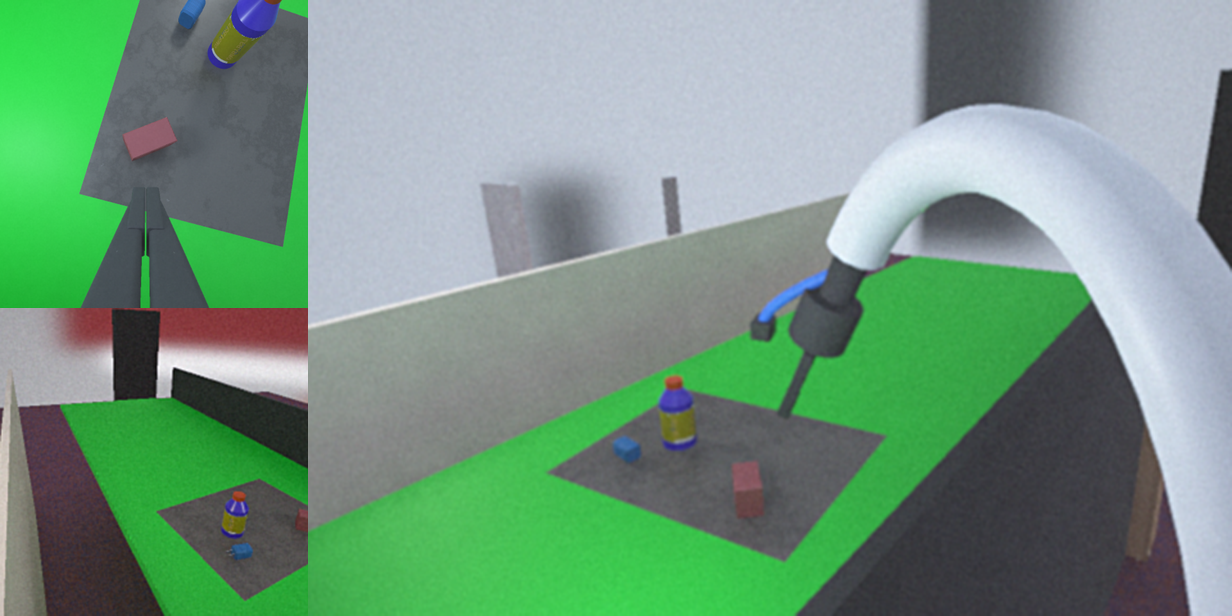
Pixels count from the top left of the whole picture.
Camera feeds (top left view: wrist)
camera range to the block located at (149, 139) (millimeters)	223
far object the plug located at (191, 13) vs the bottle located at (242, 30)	plug
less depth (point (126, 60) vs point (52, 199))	point (52, 199)
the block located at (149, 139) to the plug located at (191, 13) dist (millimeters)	230
